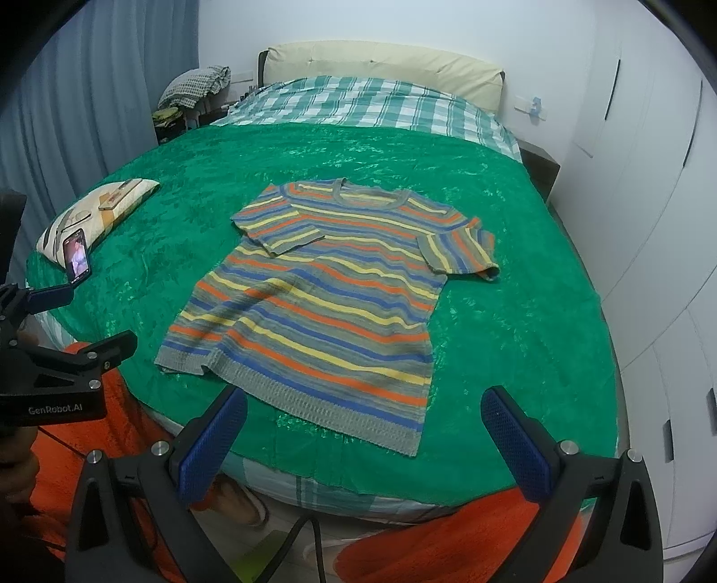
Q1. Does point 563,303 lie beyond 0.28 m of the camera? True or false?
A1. true

